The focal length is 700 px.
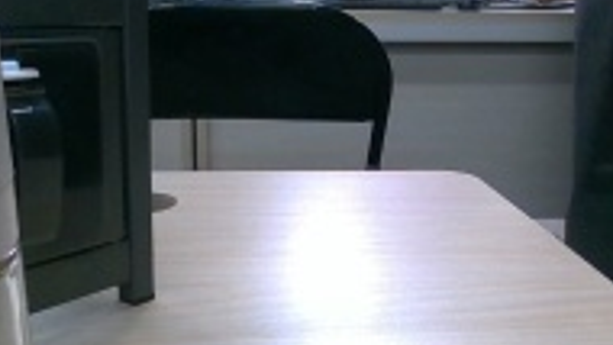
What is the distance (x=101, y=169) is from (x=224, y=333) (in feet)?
0.293

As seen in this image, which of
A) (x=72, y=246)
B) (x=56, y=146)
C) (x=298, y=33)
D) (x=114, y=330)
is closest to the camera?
(x=56, y=146)

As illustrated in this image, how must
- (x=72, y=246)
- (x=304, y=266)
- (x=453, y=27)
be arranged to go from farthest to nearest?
1. (x=453, y=27)
2. (x=304, y=266)
3. (x=72, y=246)

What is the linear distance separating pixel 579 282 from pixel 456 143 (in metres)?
1.359

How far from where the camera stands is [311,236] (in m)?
0.401

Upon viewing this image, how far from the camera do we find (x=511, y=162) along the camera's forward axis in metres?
1.684

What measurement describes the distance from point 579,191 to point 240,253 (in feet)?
3.550

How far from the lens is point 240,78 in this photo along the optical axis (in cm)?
100.4

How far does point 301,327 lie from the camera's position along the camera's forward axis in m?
0.286

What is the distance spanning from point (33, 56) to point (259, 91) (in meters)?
0.819

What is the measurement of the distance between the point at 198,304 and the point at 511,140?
4.826 ft

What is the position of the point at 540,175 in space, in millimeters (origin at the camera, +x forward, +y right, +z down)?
(1683, 545, 10)

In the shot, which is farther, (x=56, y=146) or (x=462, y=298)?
(x=462, y=298)

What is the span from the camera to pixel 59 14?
0.207 meters

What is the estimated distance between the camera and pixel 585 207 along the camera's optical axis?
1301 mm

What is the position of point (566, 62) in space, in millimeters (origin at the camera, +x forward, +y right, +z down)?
(1626, 579, -243)

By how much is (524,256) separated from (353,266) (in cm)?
9.6

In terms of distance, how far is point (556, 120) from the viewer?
5.429 ft

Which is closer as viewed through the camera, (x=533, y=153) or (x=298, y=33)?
(x=298, y=33)

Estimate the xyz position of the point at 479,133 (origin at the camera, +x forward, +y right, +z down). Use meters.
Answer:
(1.675, 0.399, -0.088)

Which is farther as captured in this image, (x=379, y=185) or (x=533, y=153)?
(x=533, y=153)

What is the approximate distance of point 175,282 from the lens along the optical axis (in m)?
0.327

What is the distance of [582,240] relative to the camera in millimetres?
1307
